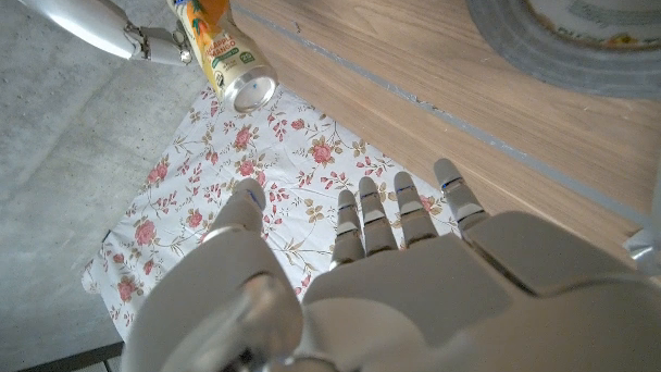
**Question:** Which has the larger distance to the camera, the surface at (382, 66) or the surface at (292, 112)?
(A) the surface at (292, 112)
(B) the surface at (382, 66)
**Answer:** A

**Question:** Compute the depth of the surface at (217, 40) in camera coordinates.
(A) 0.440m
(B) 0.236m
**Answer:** B

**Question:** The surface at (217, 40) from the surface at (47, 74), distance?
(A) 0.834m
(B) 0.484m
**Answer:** A

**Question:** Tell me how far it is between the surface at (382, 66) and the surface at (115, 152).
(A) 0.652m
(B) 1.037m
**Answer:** B

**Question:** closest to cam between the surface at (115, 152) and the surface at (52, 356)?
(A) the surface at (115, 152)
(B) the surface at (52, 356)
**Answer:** A

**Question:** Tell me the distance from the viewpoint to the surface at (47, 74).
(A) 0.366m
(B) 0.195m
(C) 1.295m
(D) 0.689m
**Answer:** D

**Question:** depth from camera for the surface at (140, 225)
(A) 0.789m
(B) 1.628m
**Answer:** A

